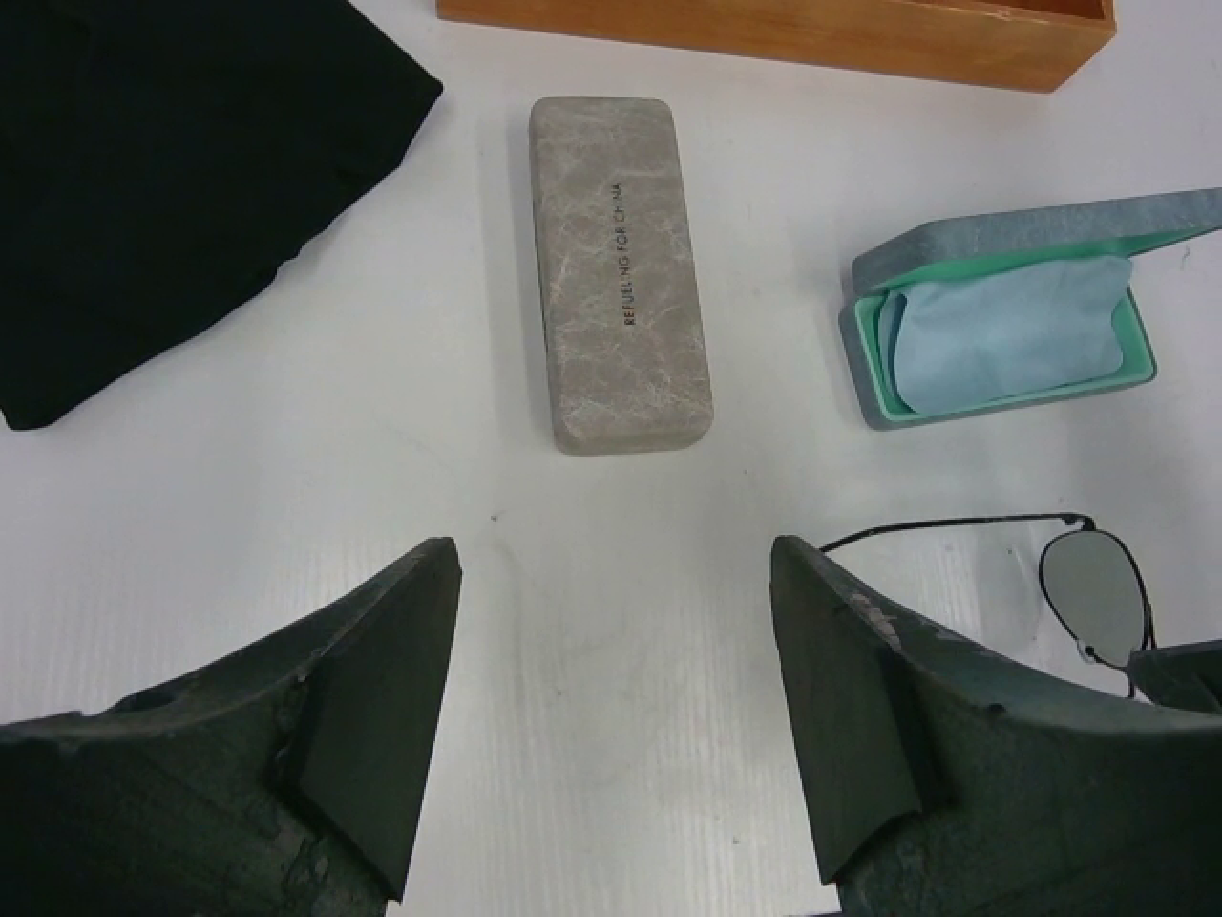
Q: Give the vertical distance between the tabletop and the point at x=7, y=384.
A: 1.5 centimeters
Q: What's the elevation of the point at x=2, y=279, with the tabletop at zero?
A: 2.3 centimeters
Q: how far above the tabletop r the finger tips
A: 17.7 centimeters
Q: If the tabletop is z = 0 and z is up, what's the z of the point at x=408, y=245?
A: 0.0 centimeters
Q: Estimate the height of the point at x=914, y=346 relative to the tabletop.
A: 1.7 centimeters
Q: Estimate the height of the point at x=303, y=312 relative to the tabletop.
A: 0.0 centimeters
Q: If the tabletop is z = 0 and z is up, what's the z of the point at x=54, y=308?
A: 2.1 centimeters
